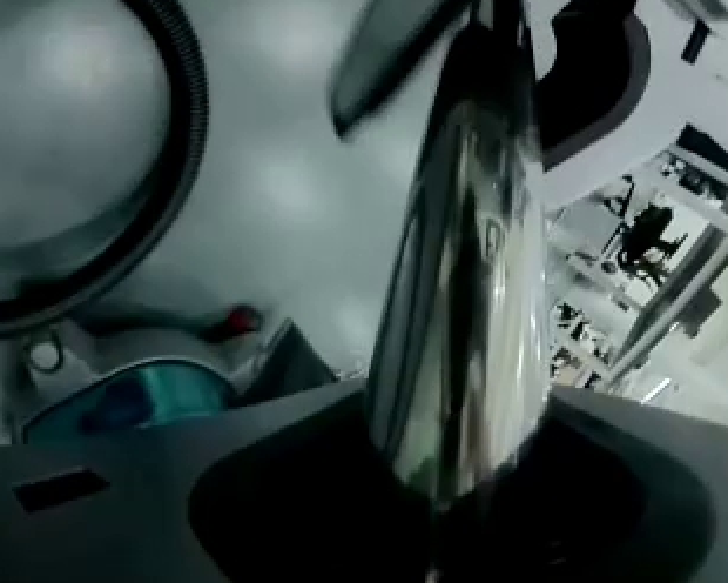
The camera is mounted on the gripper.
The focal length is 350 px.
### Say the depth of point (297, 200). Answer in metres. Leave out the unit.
0.515

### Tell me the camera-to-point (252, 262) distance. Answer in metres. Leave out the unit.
0.536

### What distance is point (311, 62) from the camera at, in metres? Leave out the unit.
0.382

